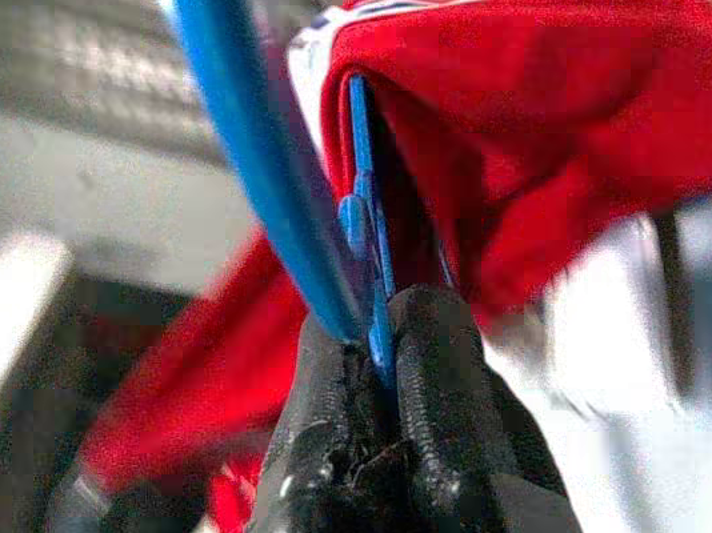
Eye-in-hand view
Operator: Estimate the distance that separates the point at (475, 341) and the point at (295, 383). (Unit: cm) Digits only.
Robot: 2.5
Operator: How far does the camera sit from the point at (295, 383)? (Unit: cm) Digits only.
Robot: 7.0
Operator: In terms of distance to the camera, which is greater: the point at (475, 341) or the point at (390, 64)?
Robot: point at (390, 64)
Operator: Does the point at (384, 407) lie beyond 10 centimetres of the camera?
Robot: no
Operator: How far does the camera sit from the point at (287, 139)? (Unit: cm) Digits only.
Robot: 5.6
